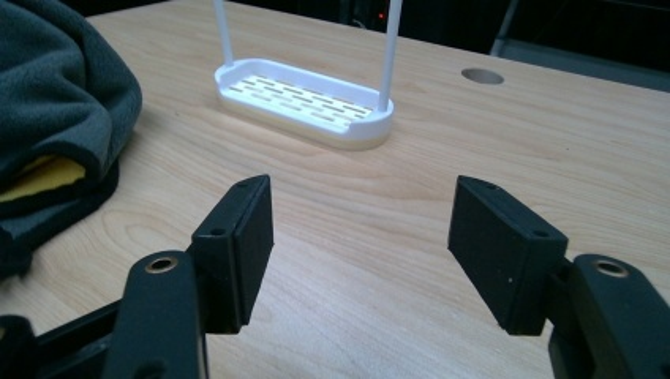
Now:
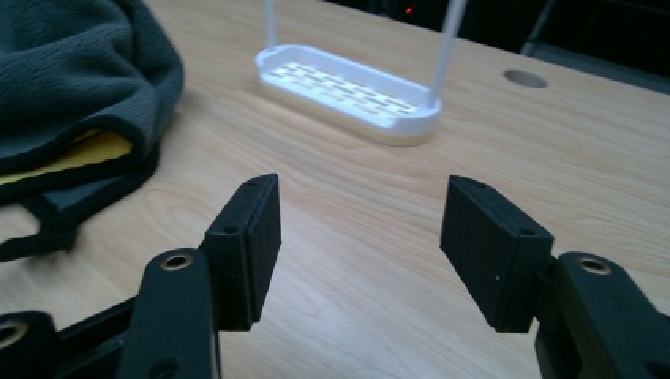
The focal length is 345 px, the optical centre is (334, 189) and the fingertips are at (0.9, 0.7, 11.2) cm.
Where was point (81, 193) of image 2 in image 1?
[36, 219]
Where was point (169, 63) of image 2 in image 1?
[125, 86]
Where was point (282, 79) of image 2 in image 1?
[241, 93]
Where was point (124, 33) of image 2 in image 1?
[74, 60]
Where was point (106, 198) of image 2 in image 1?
[62, 222]
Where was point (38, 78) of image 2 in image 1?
out of view
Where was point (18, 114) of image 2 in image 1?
out of view
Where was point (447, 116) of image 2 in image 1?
[405, 117]
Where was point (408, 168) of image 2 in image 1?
[364, 170]
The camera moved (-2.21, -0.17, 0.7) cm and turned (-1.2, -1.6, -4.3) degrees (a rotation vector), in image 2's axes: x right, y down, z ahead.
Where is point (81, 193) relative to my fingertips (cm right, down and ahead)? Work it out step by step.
Same point in image 1: (36, 219)
Lens distortion: small
Without the rotation = (36, 219) rotated by (1.2, 1.6, 4.3) degrees = (52, 190)
Parallax in x = 52 - 81 = -29 px
Pixels from centre = 52 - 334 = -282 px
Depth = (focal length * move right - pixels from centre * move ahead) / parallax = (345 * (-2.21) - (-282) * 0.7) / (-29) = (-762.45 - (-197.4)) / (-29) = -565.05 / (-29) = 19.5 cm
Right of the camera ≈ -14.5 cm
Down from the camera ≈ 0.2 cm
Offset = (right, down, depth) - fingertips = (-14.5, 0.2, 19.5) - (0.9, 0.7, 11.2) = (-15.4, -0.5, 8.3) cm
Would the fingertips close on that exact spot? no
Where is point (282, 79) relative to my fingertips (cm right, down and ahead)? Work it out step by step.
Same point in image 1: (241, 93)
Lens distortion: small
Without the rotation = (241, 93) rotated by (1.2, 1.6, 4.3) degrees = (258, 80)
Parallax in x = 258 - 282 = -24 px
Pixels from centre = 258 - 334 = -76 px
Depth = (focal length * move right - pixels from centre * move ahead) / parallax = (345 * (-2.21) - (-76) * 0.7) / (-24) = (-762.45 - (-53.2)) / (-24) = -709.25 / (-24) = 29.6 cm
Right of the camera = (x - centre x) * depth / focal length = (282 - 334) * 29.6 / 345 = -4.5 cm
Down from the camera = (y - centre y) * depth / focal length = (79 - 189) * 29.6 / 345 = -9.4 cm
Offset = (right, down, depth) - fingertips = (-4.5, -9.4, 29.6) - (0.9, 0.7, 11.2) = (-5.4, -10.1, 18.4) cm
Would the fingertips close on that exact spot? no
